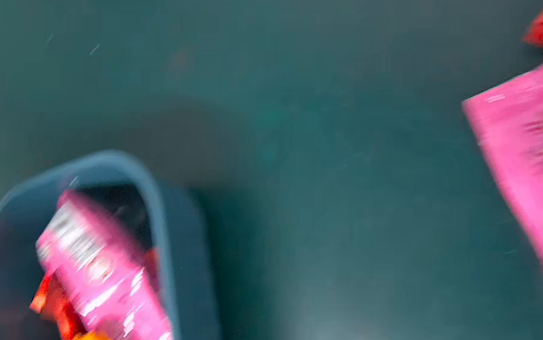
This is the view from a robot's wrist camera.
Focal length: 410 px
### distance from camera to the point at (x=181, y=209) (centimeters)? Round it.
26 cm

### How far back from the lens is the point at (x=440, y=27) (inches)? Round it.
10 in

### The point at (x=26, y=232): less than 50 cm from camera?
yes

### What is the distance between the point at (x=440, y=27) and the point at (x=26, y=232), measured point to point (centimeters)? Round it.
31 cm

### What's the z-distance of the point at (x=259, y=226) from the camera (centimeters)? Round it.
28 cm

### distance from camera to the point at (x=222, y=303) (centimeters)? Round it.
28 cm

